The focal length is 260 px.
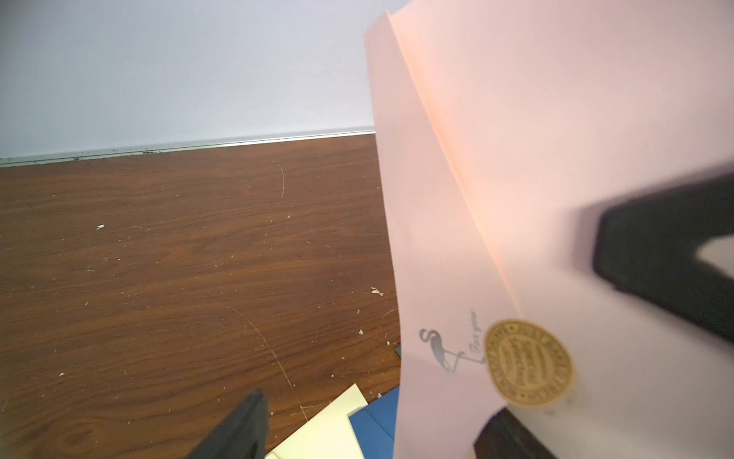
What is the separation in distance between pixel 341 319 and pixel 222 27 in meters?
0.401

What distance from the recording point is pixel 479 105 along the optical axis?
0.247 feet

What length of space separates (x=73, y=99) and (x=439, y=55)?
54.1 centimetres

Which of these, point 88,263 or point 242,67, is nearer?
point 88,263

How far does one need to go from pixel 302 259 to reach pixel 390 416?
197 millimetres

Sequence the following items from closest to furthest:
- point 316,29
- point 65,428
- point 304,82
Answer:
point 65,428 < point 316,29 < point 304,82

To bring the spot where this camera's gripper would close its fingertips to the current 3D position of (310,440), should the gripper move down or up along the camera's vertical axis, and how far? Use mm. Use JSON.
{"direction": "down", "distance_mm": 115}

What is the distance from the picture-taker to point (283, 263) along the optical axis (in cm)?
33.3

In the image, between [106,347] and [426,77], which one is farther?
[106,347]

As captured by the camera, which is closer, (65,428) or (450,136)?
(450,136)

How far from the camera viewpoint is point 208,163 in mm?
419

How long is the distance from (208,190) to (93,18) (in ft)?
0.712

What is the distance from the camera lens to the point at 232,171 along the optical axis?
41.4 cm

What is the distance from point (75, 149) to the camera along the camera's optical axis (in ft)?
1.326

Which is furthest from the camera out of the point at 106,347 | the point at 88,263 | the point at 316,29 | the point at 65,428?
the point at 316,29

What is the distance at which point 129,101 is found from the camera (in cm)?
38.3

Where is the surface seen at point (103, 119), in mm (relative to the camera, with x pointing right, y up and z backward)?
(-398, 185, -389)

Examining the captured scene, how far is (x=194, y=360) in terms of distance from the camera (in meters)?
0.264

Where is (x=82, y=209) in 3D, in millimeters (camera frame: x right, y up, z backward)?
(-387, 53, -349)

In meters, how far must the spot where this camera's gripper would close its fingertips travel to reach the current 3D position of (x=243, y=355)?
0.226

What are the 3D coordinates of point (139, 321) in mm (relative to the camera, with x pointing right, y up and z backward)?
(-248, -72, -279)

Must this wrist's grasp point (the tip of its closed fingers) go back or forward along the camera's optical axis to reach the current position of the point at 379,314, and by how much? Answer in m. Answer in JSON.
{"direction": "forward", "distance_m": 0.215}

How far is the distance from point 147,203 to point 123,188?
5.1 cm

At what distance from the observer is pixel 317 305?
0.308 metres

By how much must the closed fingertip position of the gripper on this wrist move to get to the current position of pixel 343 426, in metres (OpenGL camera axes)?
(-0.023, -0.109, -0.153)

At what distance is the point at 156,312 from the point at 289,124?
0.345 meters

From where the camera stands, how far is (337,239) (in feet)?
1.184
